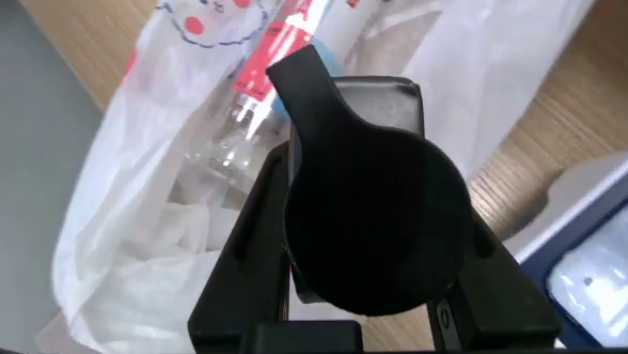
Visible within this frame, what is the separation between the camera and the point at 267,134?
203mm

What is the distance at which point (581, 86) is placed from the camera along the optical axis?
226 millimetres

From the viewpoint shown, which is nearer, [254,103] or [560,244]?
[560,244]

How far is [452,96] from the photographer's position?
16.5 cm

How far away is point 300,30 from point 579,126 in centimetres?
18.7

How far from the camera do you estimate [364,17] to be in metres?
0.219

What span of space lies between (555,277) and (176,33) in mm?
227

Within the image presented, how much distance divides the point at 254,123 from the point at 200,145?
0.109 ft

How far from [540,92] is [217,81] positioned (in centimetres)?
20.8

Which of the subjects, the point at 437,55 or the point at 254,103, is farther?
the point at 254,103

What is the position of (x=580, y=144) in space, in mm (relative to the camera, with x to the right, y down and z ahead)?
(169, -20, 218)

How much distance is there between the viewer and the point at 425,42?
168 millimetres

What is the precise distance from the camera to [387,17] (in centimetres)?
25.1

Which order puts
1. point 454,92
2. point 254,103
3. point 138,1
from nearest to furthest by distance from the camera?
point 454,92, point 254,103, point 138,1

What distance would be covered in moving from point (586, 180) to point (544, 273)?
54 mm

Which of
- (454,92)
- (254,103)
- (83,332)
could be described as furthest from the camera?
(254,103)

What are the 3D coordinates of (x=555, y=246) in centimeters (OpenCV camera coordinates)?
(10.7, 3.1, 15.3)

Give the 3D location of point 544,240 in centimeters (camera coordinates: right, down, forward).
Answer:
(10.3, 2.8, 15.5)

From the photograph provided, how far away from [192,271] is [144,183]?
0.163 ft

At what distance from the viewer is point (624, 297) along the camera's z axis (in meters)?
0.145

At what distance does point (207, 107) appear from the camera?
0.197 meters

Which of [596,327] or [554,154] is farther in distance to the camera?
[554,154]

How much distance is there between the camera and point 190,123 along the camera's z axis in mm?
189
